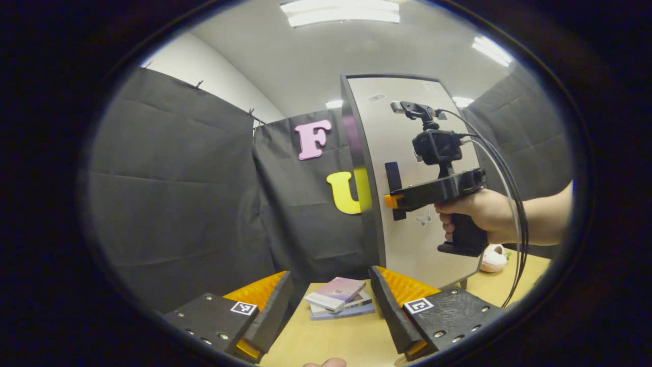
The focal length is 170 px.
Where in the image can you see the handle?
[392,183]

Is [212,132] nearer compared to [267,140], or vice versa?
[212,132]

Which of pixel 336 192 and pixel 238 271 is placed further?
pixel 336 192

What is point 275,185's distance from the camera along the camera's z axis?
3.513ft

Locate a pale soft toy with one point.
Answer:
(492, 259)

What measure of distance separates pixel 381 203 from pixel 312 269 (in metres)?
0.83

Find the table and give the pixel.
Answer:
[331,341]

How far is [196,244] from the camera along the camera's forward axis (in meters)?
0.54

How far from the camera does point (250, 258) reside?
808mm

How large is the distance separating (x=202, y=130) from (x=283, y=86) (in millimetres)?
1954

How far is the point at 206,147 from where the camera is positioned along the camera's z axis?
73.0 centimetres

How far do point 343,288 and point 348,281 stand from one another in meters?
0.07

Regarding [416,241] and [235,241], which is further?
[235,241]

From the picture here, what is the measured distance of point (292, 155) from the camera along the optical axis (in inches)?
45.61

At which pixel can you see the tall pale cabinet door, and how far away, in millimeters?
(407, 153), 377 millimeters

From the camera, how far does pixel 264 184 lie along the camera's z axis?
3.564 feet

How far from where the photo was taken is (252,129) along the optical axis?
1.21 m

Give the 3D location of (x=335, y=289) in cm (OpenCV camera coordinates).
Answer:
(4.8, 52.8, 59.1)

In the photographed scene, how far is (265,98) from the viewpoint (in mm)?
2075

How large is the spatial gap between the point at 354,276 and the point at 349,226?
1.280 feet

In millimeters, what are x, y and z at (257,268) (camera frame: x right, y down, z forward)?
(-408, 569, 812)
